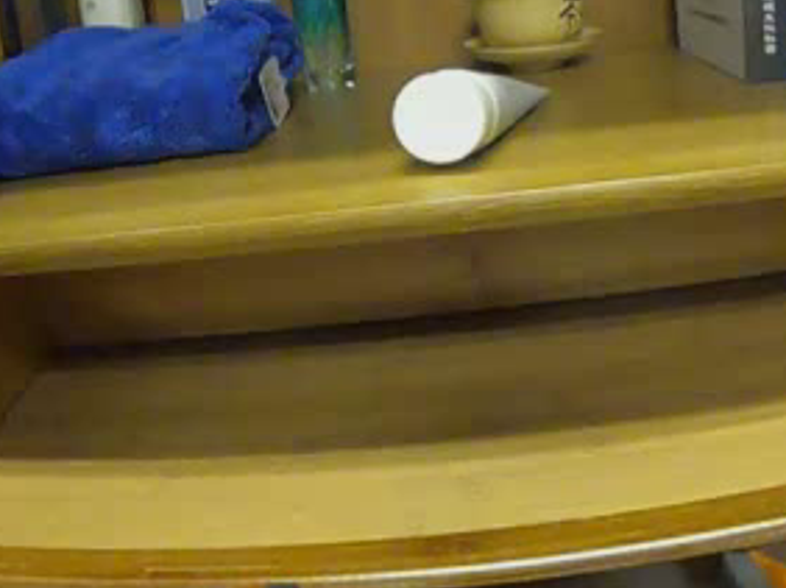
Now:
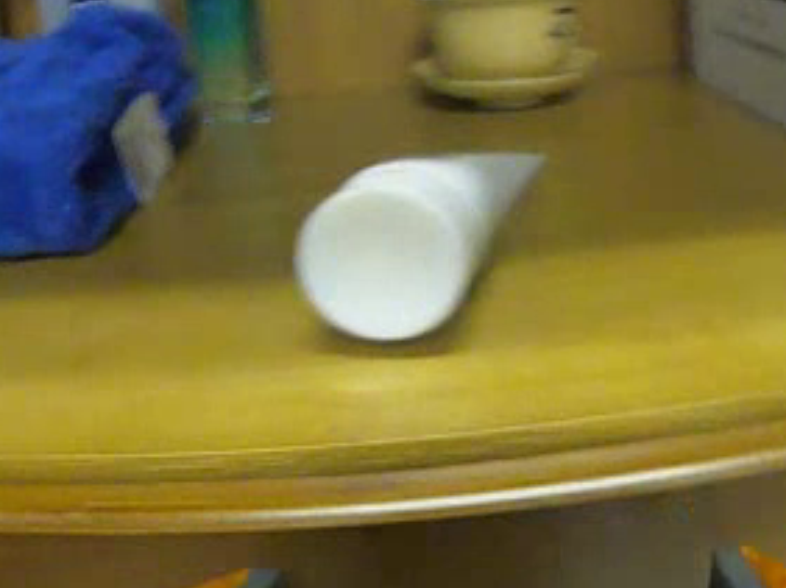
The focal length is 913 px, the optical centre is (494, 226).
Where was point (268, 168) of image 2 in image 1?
[353, 119]
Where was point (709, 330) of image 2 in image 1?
[631, 160]
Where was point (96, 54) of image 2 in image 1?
[238, 29]
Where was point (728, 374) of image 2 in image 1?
[635, 175]
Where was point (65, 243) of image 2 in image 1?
[230, 143]
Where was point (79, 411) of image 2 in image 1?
[263, 208]
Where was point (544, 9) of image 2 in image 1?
out of view
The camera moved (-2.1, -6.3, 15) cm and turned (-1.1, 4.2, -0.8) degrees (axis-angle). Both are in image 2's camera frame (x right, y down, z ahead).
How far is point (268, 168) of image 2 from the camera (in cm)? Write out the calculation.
Same point in image 1: (353, 119)
Lens distortion: too large to triangulate
Depth by eye ≈ 35.7 cm
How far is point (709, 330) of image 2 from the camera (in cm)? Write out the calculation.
Same point in image 1: (631, 160)
Lens distortion: too large to triangulate
Depth by eye ≈ 20.2 cm
